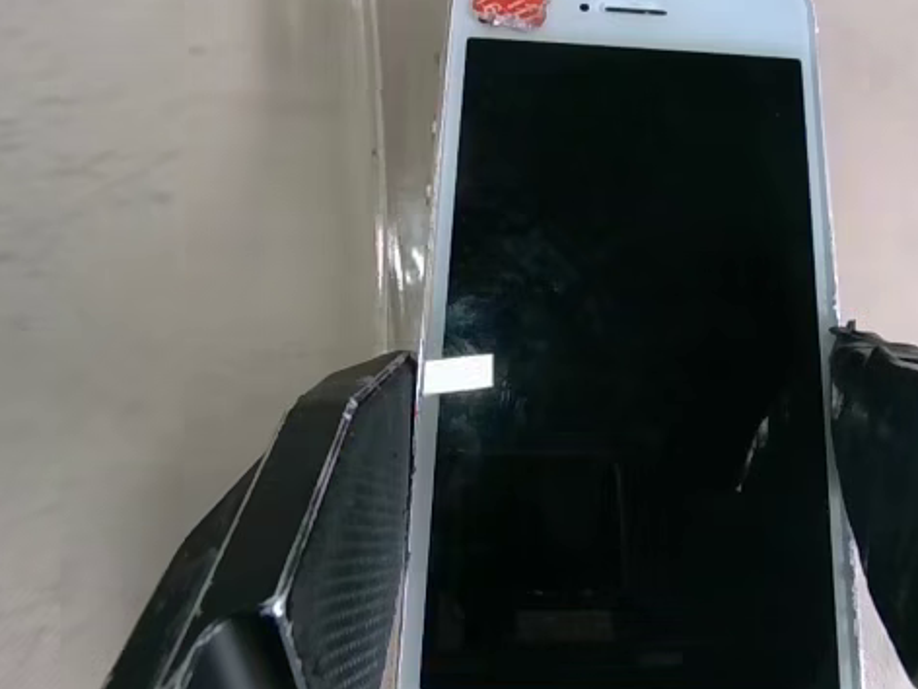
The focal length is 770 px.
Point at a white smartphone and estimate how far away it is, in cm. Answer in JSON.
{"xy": [629, 588], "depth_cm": 9.0}
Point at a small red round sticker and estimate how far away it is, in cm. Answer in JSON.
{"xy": [512, 0], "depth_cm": 11.3}
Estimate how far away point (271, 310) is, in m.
0.11
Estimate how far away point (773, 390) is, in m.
0.10
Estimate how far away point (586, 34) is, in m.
0.11
